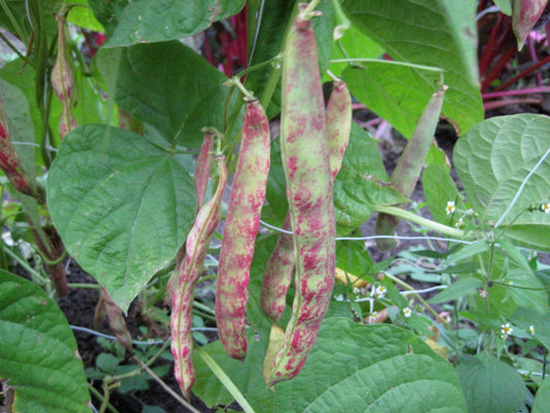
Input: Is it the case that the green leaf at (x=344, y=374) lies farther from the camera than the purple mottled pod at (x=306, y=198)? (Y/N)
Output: Y
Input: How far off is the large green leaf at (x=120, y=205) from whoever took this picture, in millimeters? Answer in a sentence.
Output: From where the picture was taken, the large green leaf at (x=120, y=205) is about 342 mm away.
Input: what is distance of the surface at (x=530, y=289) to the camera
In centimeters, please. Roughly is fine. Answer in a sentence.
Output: In camera coordinates, the surface at (x=530, y=289) has a depth of 36 cm.
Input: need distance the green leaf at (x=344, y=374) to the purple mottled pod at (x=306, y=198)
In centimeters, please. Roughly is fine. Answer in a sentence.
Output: Taking depth into account, the green leaf at (x=344, y=374) and the purple mottled pod at (x=306, y=198) are 11 cm apart.
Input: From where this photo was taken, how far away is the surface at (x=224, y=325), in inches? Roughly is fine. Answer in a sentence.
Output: The distance from the camera to the surface at (x=224, y=325) is 13 in.
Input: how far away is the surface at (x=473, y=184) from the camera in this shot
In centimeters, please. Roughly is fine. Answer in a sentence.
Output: From the lens, the surface at (x=473, y=184) is about 42 cm away.
